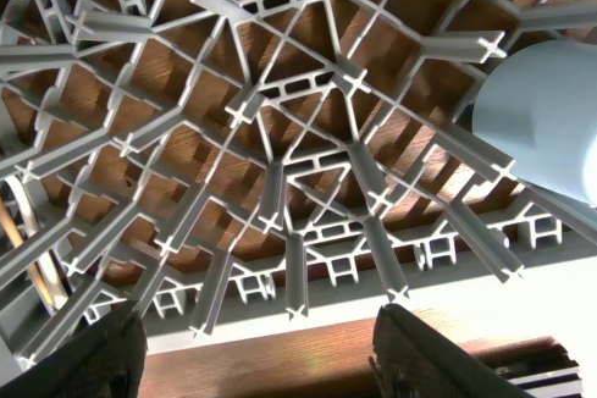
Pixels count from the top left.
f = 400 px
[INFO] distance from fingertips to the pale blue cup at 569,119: 0.15 meters
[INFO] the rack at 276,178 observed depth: 0.23 meters
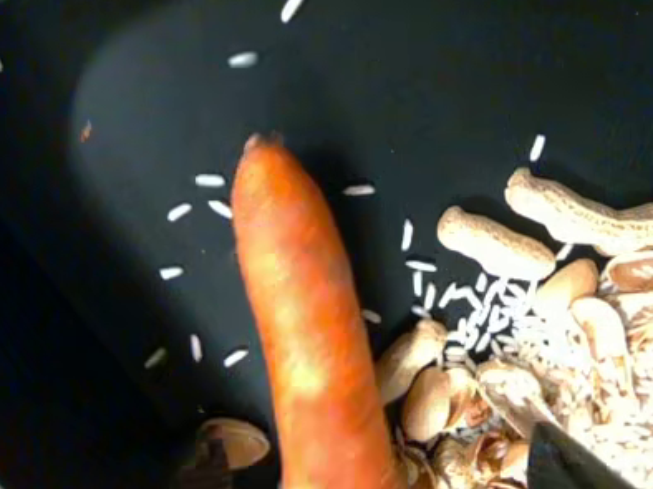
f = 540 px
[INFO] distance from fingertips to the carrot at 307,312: 0.03 meters
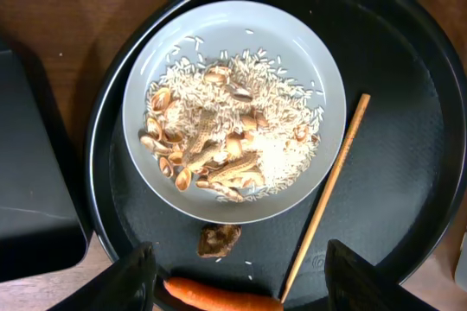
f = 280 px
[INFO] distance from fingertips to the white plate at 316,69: 0.19 meters
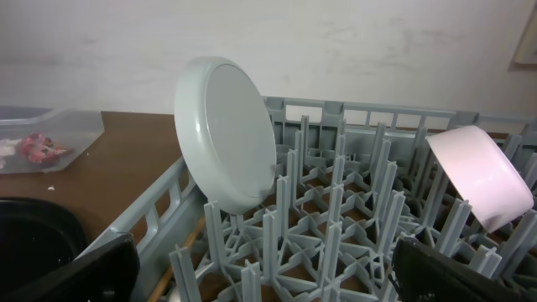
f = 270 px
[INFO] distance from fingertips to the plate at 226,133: 0.19 meters
